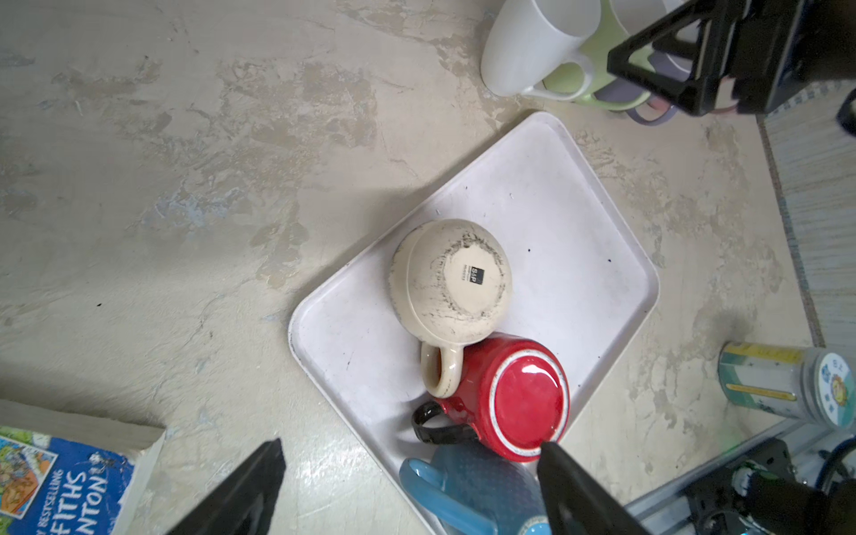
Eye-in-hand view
If the robot picked up the green mug near x=611, y=36, it would carry it to the cream mug near x=450, y=272 by moving it to the left in the frame.
The position of the white mug near x=539, y=32, relative to the cream mug near x=450, y=272 in the camera's left/right, up/down and forward/back directions, is 87 mm right, 196 mm up and 54 mm forward.
The vertical direction in the picture that takes the cream mug near x=450, y=272 to the red mug near x=506, y=407 is down.
The way the red mug near x=506, y=407 must go, vertically in the frame, to land at the green mug near x=611, y=36 is up.
Compared with the jaws, the red mug near x=506, y=407 is further to the right in the image.
